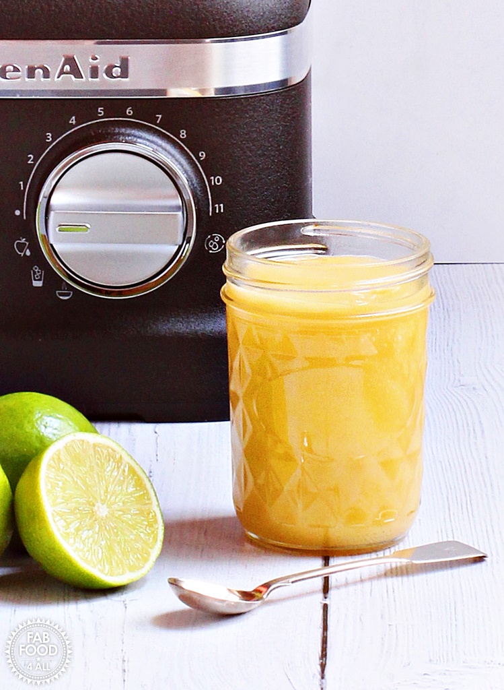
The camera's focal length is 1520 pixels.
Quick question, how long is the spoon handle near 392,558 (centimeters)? 7.6 cm.
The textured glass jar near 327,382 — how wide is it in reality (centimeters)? 6.3 cm.
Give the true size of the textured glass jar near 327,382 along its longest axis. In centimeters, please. 10.8 cm.
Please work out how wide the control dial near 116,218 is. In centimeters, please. 6.0 cm.
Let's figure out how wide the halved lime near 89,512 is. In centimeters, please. 5.0 cm.
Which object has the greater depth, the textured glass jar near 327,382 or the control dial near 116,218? The control dial.
